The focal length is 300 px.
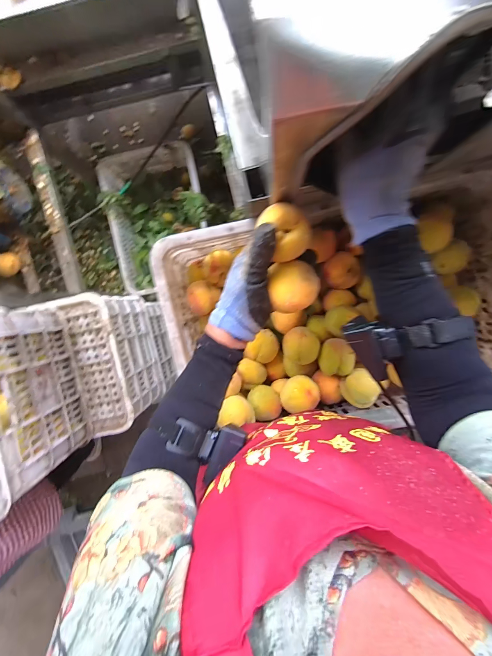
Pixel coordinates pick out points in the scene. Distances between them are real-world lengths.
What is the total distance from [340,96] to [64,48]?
3.909 ft

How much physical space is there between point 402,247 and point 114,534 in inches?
13.96

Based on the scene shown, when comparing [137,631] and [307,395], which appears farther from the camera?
[307,395]

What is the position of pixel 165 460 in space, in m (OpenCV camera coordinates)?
(-0.091, 0.151, 0.345)

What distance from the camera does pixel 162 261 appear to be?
0.455 m

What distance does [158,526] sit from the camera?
0.243 meters

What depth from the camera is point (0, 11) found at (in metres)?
0.899

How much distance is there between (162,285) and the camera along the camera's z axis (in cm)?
45.4

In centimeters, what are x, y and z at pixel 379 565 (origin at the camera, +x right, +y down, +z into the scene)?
(8.1, 14.5, 18.5)

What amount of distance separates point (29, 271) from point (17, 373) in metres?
0.626

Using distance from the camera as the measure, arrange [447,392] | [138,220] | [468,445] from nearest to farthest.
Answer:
[468,445] < [447,392] < [138,220]

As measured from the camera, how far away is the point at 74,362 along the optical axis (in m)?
0.756

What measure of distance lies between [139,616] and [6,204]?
1.097 meters

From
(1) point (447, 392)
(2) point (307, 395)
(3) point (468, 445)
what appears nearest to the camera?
(3) point (468, 445)

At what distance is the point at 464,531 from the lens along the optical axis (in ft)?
0.622

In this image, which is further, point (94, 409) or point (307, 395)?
point (94, 409)

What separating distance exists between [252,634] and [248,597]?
0.015 metres

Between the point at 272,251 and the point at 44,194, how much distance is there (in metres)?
1.027

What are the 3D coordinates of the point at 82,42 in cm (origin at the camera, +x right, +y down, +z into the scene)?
(-49.6, -86.8, 92.1)

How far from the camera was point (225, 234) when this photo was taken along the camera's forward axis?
17.78 inches

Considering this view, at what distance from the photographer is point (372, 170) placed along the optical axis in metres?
0.268

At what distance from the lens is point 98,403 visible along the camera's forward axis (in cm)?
77.4

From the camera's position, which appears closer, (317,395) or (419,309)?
(419,309)
